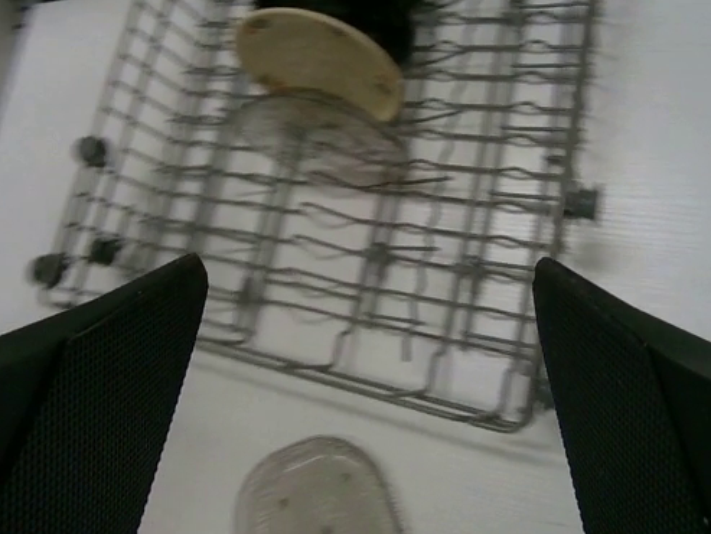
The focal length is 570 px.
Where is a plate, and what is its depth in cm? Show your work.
Position in the image: (292, 48)
Opposite edges: (236, 36), (400, 80)
Size in pixels = √((400 - 236)² + (80 - 36)²) = 170 px
True size ≈ 14.2 cm
Depth = focal length · true size / size in pixels = 570 · 14.2 / 170 = 47.6 cm
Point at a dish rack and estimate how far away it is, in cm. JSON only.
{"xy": [384, 290], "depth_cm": 48.8}
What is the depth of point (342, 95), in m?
0.529
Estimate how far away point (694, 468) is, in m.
0.071
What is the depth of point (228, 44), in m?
0.637
